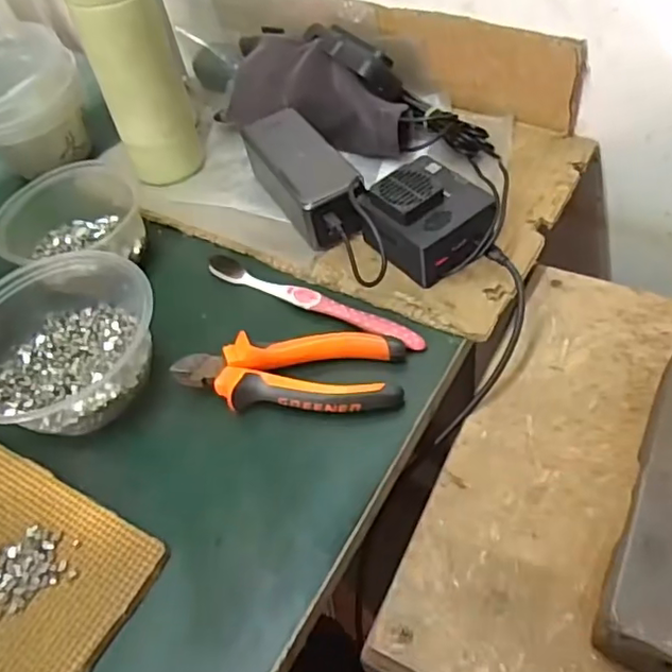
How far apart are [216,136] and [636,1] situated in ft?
1.236

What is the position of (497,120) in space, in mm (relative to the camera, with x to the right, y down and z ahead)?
(146, -195, 563)

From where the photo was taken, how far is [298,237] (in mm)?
509

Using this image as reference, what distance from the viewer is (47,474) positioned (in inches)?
16.66

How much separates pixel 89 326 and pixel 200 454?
0.138 meters

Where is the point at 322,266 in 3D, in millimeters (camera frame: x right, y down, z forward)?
(-10, -53, 488)

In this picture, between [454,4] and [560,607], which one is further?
[454,4]

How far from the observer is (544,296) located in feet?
1.557

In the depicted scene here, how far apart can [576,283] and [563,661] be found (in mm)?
260

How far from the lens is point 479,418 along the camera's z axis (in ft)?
1.390

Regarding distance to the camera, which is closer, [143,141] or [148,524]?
[148,524]

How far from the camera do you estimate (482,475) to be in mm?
400

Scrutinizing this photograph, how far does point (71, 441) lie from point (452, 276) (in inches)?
11.30

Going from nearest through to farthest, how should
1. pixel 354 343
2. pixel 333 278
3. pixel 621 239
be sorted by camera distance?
1. pixel 354 343
2. pixel 333 278
3. pixel 621 239

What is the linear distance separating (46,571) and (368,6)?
50.4 centimetres

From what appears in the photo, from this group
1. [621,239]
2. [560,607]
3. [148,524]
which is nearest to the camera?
[560,607]

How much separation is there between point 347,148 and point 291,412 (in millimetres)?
257

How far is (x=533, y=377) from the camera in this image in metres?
0.433

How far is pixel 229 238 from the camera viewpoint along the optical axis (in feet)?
1.720

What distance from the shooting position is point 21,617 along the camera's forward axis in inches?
14.30

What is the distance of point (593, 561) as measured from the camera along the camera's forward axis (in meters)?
0.359

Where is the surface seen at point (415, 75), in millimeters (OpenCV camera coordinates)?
(74, -242, 578)

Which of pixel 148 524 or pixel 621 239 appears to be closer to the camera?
pixel 148 524
